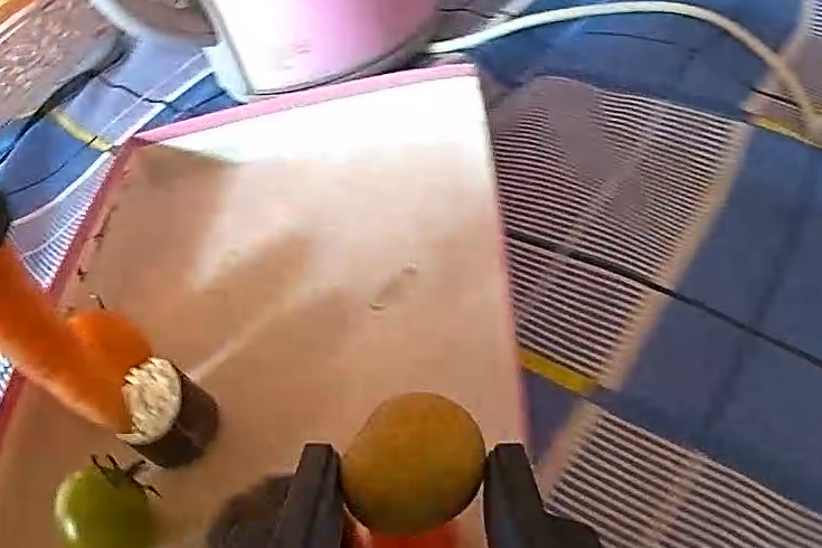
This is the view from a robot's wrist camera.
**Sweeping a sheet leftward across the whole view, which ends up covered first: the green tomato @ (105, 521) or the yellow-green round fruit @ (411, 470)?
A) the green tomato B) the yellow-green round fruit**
B) the yellow-green round fruit

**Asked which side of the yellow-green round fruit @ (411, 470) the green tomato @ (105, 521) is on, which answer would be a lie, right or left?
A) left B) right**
B) right

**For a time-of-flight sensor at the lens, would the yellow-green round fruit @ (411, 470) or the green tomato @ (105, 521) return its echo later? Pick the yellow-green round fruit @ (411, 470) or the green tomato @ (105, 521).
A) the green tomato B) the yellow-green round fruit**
A) the green tomato

